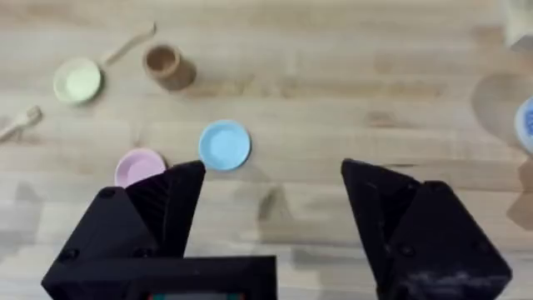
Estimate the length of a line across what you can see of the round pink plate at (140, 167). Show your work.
Physical span ~ 7.3 cm
Edges: (115, 174), (160, 155)
Span in the image = sqrt((160 - 115)**2 + (174 - 155)**2) = 49 px
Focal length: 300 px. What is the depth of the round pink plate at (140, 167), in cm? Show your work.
Depth = focal length * physical span / span in the image = 300 * 7.3 / 49 = 44.7 cm
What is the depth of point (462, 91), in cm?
47.0
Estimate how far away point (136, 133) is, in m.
0.49
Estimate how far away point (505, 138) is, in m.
0.45
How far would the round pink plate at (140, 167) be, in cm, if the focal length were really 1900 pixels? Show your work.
Depth = focal length * physical span / span in the image = 1900 * 7.3 / 49 = 283.1 cm
